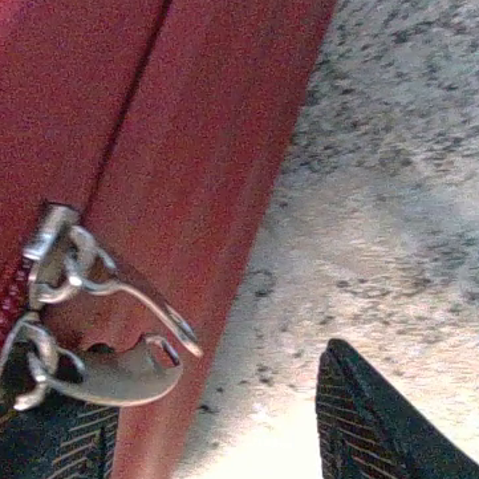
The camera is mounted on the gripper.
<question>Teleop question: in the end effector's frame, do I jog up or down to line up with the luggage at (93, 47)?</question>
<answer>Up</answer>
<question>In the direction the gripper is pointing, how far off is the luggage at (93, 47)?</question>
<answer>9 mm</answer>
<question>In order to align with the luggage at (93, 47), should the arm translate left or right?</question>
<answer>Left</answer>
